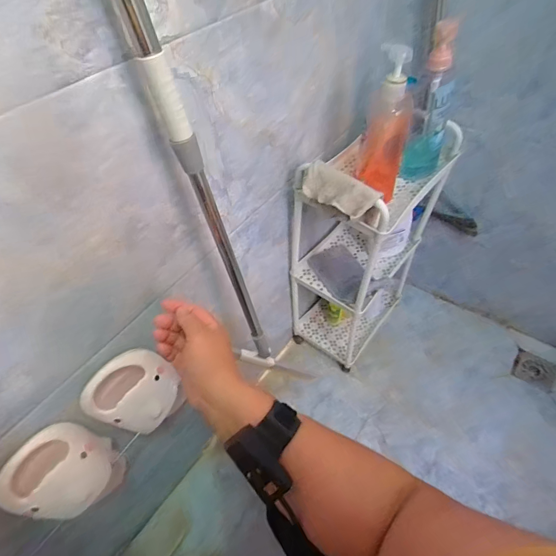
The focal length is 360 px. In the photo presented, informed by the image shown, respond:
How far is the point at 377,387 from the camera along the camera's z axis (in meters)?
1.029

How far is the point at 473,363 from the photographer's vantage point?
1067 millimetres

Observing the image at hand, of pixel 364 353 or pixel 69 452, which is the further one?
pixel 364 353

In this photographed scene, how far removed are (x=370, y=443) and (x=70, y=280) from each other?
0.832 meters

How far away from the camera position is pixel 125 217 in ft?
1.435

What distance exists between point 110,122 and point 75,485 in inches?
17.88

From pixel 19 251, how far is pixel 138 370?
23.4cm

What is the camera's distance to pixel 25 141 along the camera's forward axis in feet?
1.053

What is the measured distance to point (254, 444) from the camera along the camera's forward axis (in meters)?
0.340

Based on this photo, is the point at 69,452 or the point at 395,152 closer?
the point at 69,452

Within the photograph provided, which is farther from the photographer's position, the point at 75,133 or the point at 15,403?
the point at 15,403

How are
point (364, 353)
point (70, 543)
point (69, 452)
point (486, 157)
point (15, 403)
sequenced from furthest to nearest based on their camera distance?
point (364, 353), point (486, 157), point (70, 543), point (69, 452), point (15, 403)

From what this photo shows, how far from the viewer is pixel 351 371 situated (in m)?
1.049

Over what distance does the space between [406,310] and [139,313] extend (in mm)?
863

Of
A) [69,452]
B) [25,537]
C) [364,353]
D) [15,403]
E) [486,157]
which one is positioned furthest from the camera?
[364,353]

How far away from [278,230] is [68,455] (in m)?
0.537

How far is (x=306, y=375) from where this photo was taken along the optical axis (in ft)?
3.371

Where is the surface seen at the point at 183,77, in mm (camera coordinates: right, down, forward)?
(-112, -240, 430)

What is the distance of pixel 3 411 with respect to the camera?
16.35 inches

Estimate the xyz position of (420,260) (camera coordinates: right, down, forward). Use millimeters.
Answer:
(455, -57, 1149)

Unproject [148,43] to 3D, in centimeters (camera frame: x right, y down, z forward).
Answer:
(-11.1, -20.1, 30.9)

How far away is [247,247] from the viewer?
2.319 feet

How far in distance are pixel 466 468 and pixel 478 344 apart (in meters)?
0.374
